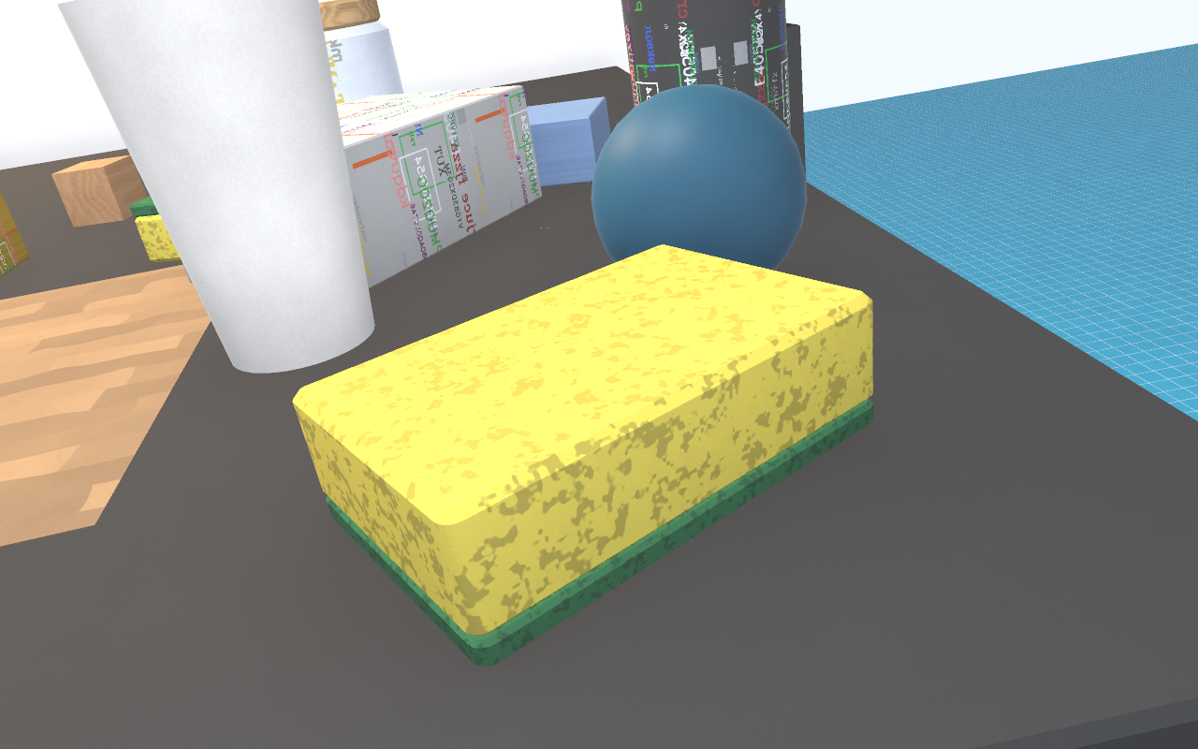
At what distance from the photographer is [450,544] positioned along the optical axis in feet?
0.446

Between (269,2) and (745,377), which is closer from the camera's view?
(745,377)

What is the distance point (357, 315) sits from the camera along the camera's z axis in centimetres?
28.8

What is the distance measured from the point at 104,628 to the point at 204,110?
0.139m

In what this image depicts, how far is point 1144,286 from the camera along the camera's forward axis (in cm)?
219.3

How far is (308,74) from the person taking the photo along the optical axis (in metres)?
0.252

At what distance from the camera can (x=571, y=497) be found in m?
0.147

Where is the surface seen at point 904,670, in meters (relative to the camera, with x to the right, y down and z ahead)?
(0.048, 0.046, 0.135)

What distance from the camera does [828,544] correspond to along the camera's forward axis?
164mm

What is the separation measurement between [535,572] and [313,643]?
0.154 ft

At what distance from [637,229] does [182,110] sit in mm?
129

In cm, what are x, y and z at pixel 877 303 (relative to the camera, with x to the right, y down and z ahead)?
(8.4, -2.1, 26.0)

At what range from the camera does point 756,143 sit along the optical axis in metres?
0.242

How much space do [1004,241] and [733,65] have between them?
2582 millimetres

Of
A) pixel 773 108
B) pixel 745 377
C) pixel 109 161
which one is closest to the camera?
pixel 745 377

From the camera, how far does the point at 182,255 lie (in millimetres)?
266

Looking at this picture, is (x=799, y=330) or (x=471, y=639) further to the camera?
(x=799, y=330)
